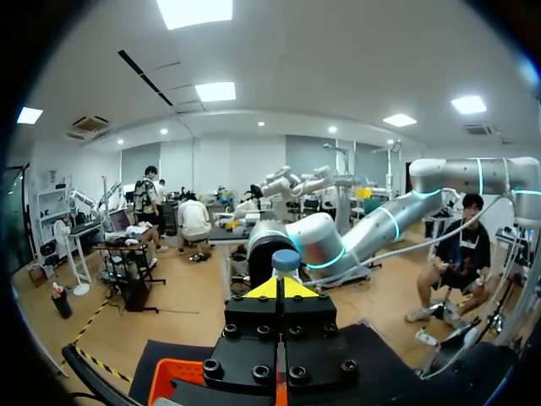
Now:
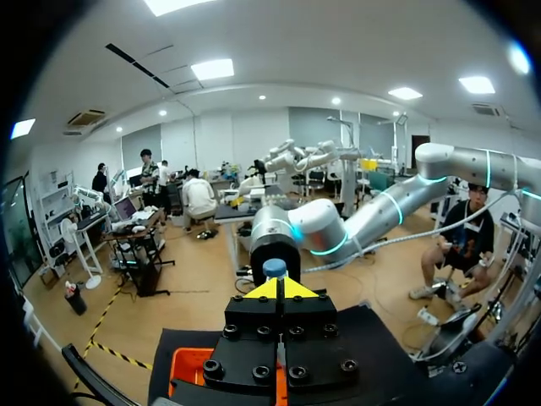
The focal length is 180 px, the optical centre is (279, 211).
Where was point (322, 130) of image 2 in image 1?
[318, 159]
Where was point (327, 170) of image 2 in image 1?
[322, 199]
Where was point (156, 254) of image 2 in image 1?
[147, 271]
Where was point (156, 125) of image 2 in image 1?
[157, 143]
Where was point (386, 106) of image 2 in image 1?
[381, 134]
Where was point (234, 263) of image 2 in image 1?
[226, 287]
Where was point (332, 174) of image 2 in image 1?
[327, 203]
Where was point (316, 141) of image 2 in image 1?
[312, 168]
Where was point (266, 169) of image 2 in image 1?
[262, 193]
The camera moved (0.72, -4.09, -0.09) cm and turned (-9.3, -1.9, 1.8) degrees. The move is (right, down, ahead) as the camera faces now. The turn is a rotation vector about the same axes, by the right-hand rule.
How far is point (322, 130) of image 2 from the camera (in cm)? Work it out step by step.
In image 1: (318, 159)
Lens distortion: too large to triangulate
Depth ≈ 490.5 cm
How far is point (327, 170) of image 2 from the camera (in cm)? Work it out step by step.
In image 1: (322, 199)
Lens distortion: small
Corrected for the turn = (322, 199) rotated by (9.3, 1.9, -1.8) degrees = (329, 167)
Parallax in y = 167 - 170 = -3 px, too small to triangulate
Depth ≈ 441.3 cm
